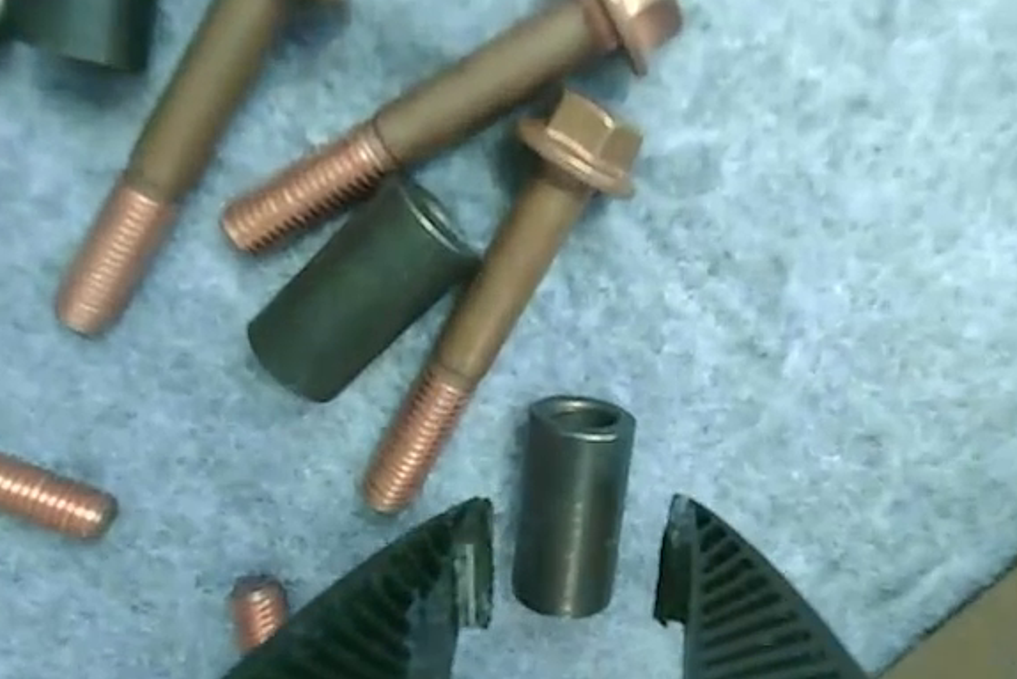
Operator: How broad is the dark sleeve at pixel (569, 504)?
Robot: It measures about 1.7 centimetres.
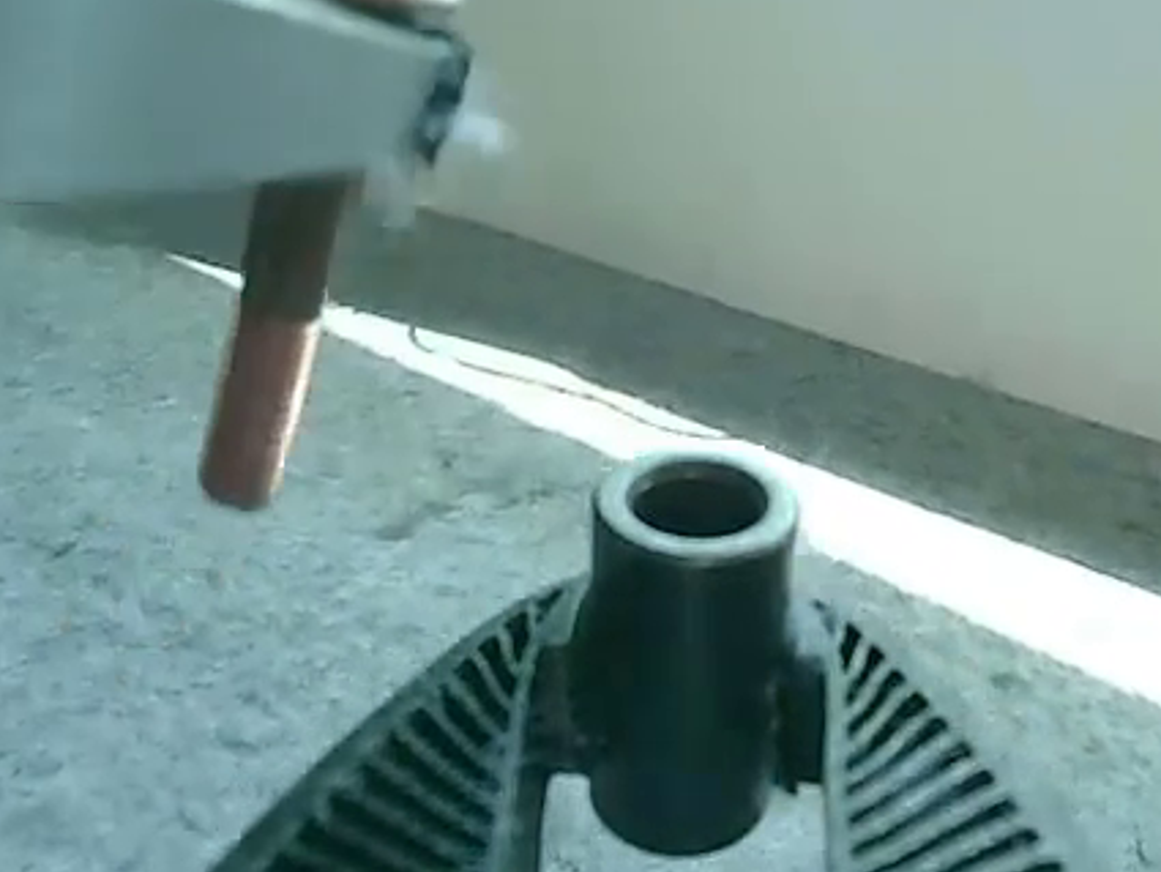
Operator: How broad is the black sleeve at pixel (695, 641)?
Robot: It measures about 2.0 centimetres.
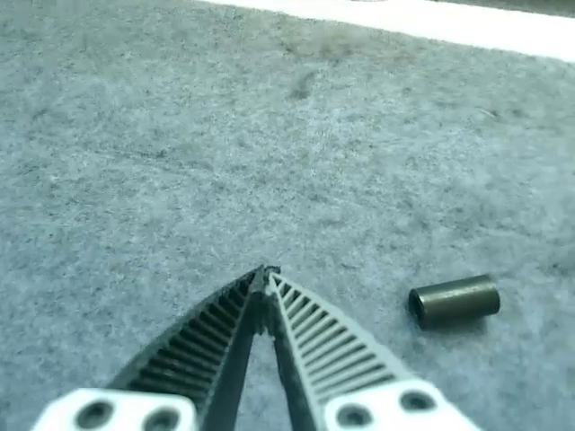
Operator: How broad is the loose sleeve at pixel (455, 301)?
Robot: It measures about 1.6 centimetres.
